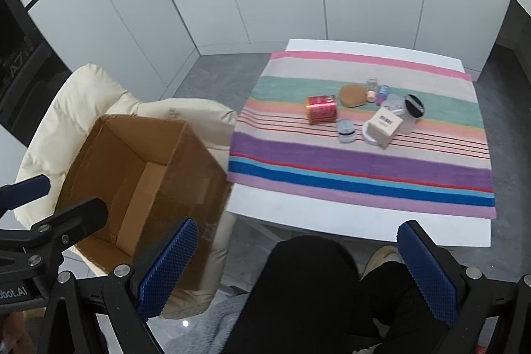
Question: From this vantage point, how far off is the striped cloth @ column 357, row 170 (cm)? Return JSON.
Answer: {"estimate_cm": 46}

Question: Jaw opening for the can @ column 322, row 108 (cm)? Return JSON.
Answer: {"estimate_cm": 6}

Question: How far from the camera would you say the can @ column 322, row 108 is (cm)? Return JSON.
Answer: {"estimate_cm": 49}

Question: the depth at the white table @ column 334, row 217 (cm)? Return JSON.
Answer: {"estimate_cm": 43}

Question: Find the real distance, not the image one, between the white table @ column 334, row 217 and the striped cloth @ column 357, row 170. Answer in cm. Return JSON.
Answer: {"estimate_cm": 10}

